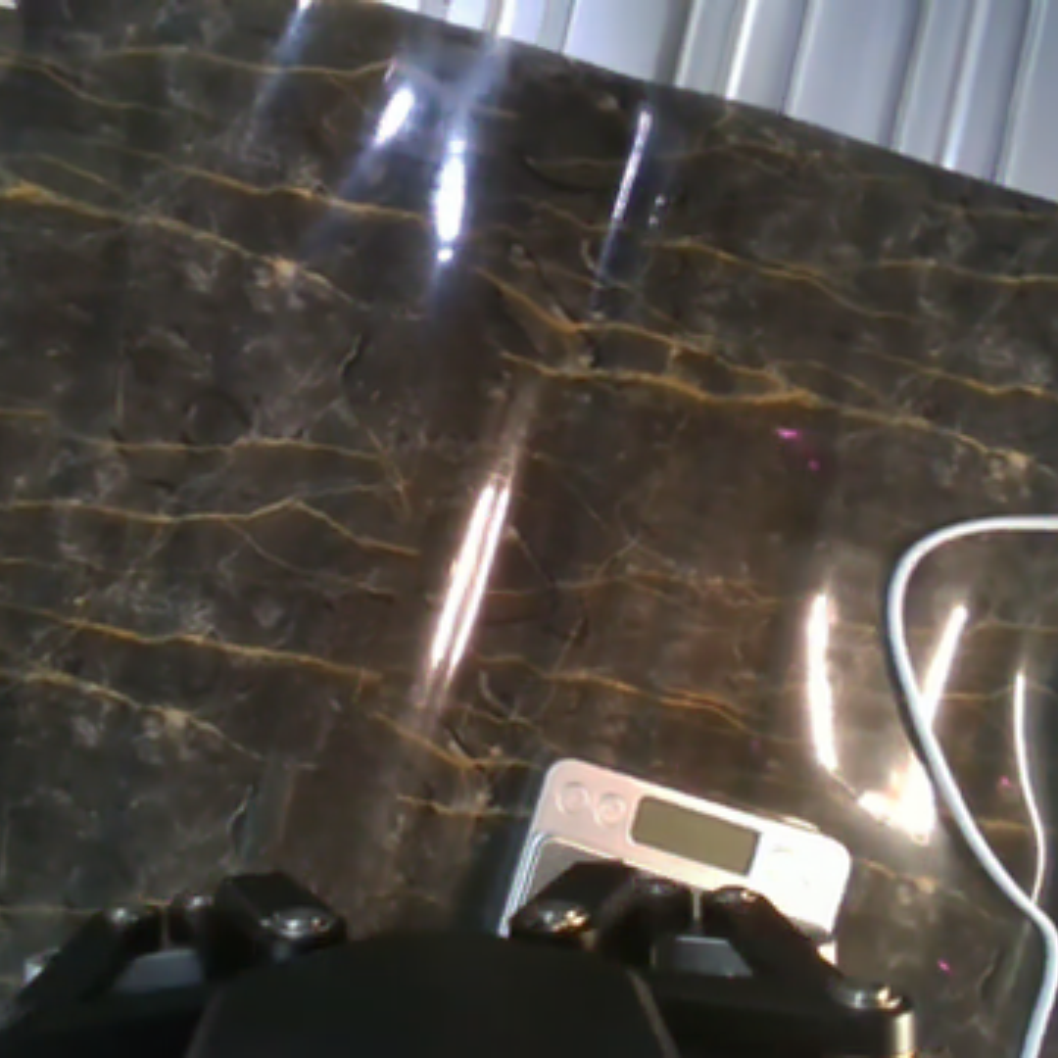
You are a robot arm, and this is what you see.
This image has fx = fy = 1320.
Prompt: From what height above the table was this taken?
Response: Approx. 42.2 centimetres

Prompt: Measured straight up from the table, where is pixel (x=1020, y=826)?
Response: Approx. 0.0 centimetres

